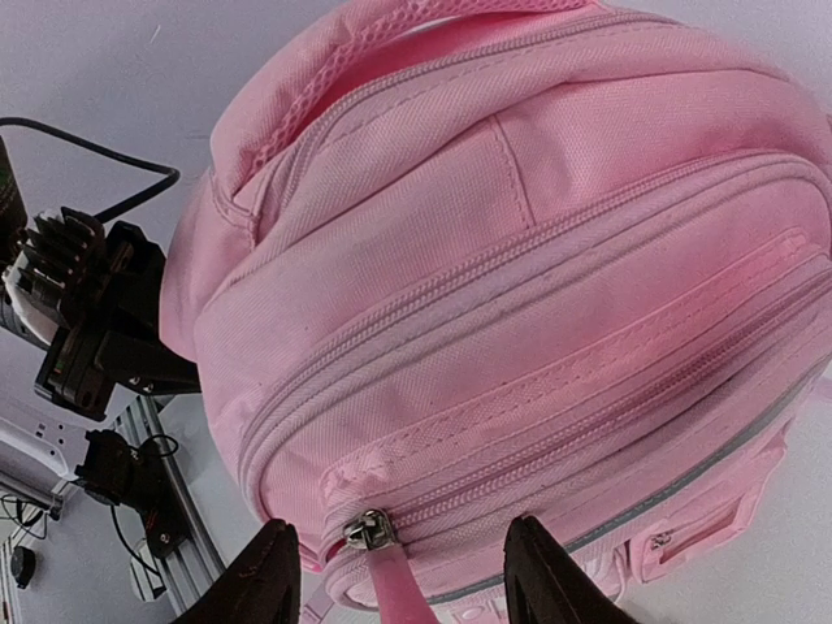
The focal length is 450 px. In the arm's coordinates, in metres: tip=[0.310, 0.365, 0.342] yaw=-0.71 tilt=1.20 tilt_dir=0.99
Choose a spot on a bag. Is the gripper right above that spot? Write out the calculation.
Bag: pixel (501, 267)
Spot straight below the gripper: (446, 554)
Offset right in the image ~ 0.030 m
Offset up in the image ~ 0.055 m
Image right, in the arm's axes = (cos(yaw), sin(yaw)) = (cos(-0.71), sin(-0.71)) = (0.758, -0.652)
Image up, in the arm's axes = (-sin(yaw), cos(yaw)) = (0.652, 0.758)
Move = offset right * image right + offset up * image up = 0.030 * (0.758, -0.652) + 0.055 * (0.652, 0.758) = (0.059, 0.022) m
Target = tip + move = (0.310, 0.365) + (0.059, 0.022) = (0.369, 0.387) m
Distance to move = sqrt(0.059**2 + 0.022**2) = 0.063 m
Lined up (within 0.02 m)? 0.063 >= 0.02, so no
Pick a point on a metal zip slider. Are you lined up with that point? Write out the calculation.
Metal zip slider: pixel (371, 532)
Spot straight below the gripper: (446, 554)
Offset right in the image ~ -0.017 m
Offset up in the image ~ 0.005 m
Image right, in the arm's axes = (cos(yaw), sin(yaw)) = (cos(-0.71), sin(-0.71)) = (0.758, -0.652)
Image up, in the arm's axes = (-sin(yaw), cos(yaw)) = (0.652, 0.758)
Move = offset right * image right + offset up * image up = -0.017 * (0.758, -0.652) + 0.005 * (0.652, 0.758) = (-0.010, 0.015) m
Target = tip + move = (0.310, 0.365) + (-0.010, 0.015) = (0.300, 0.380) m
Distance to move = sqrt((-0.010)**2 + 0.015**2) = 0.018 m
Lined up (within 0.02 m)? 0.018 < 0.02, so yes
